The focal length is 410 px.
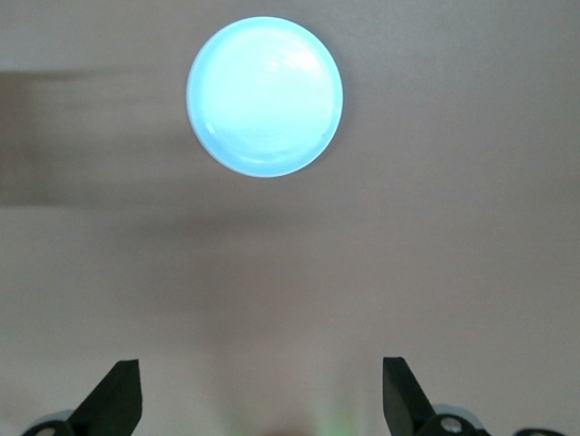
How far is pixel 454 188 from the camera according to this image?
1.763ft

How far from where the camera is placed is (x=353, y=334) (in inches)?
24.05

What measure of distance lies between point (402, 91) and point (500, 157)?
0.154 meters

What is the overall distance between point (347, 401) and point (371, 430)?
7.3cm

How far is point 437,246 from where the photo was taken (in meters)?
0.564

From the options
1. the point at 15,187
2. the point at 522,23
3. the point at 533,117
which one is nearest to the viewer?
the point at 522,23

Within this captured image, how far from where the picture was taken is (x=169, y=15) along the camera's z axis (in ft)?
1.567

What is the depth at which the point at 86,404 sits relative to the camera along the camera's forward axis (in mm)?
119

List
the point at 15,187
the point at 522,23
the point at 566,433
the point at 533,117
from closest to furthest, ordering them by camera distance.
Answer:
the point at 522,23 < the point at 533,117 < the point at 15,187 < the point at 566,433

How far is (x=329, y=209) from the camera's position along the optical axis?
55.0cm

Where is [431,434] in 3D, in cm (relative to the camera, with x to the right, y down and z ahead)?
(3.5, 5.3, 10.1)

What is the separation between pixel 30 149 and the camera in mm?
530

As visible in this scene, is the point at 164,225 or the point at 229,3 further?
the point at 164,225

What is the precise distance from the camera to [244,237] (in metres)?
0.565

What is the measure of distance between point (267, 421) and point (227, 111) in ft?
1.607

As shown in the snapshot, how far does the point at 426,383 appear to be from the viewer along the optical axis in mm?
637

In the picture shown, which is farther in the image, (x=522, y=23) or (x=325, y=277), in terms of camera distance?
(x=325, y=277)

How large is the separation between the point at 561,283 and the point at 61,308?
72.3 cm

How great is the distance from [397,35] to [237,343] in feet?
1.551

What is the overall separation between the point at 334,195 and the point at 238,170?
0.129 m

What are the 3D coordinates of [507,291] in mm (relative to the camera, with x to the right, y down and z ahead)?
(309, 105, 584)

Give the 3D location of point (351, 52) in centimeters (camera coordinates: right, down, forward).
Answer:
(7.3, -19.6, 48.8)

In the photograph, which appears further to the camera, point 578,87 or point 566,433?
point 566,433
